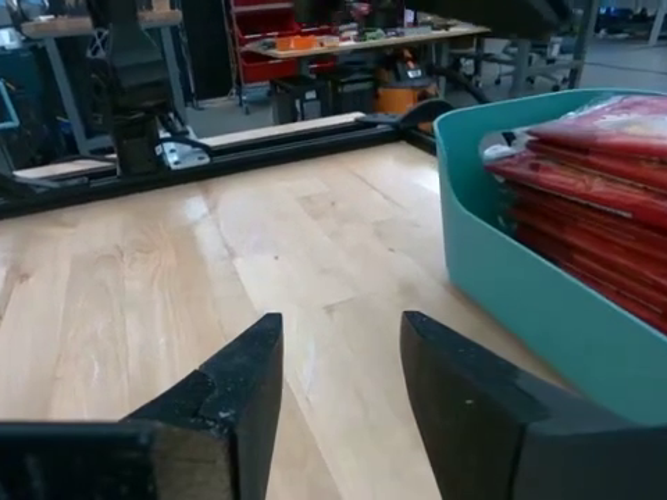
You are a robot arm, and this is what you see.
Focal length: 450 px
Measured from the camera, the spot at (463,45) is 3.46 m away.
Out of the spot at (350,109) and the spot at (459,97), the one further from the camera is the spot at (459,97).
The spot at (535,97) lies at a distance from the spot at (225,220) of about 0.30 m.
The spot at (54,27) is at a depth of 2.03 m.
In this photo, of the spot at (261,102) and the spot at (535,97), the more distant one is the spot at (261,102).
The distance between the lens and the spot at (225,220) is 0.46 m.
